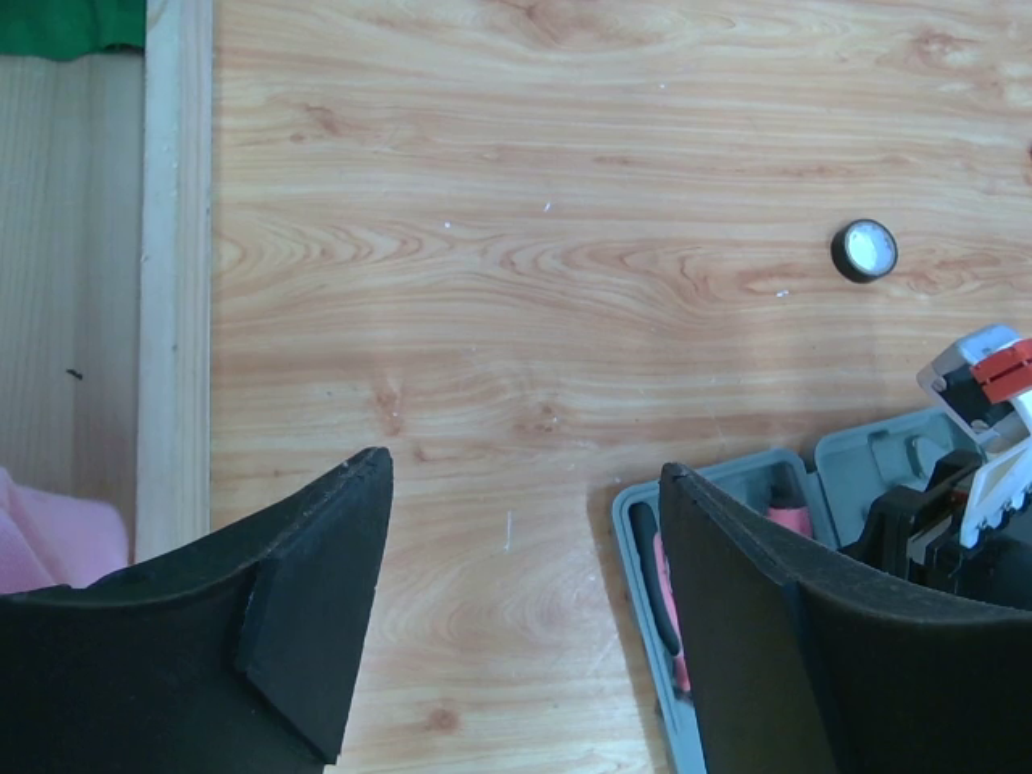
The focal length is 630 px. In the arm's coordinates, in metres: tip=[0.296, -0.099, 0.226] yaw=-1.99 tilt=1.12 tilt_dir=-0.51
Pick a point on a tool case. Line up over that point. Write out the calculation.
Tool case: at (865, 460)
Where the gripper would land: (459, 513)
Offset right in the picture ≈ 0.254 m
Offset up in the picture ≈ 0.040 m
Picture right, in the arm's axes = (cos(yaw), sin(yaw)) = (cos(-1.99), sin(-1.99)) = (-0.407, -0.913)
Picture up, in the arm's axes = (-sin(yaw), cos(yaw)) = (0.913, -0.407)
Move = offset right * picture right + offset up * picture up = 0.254 * (-0.407, -0.913) + 0.040 * (0.913, -0.407) = (-0.067, -0.248) m
Target = tip + move = (0.296, -0.099) + (-0.067, -0.248) = (0.229, -0.347) m
Length of the move = sqrt((-0.067)^2 + (-0.248)^2) = 0.257 m
Already lined up (within 0.02 m)? 0.257 >= 0.02, so no
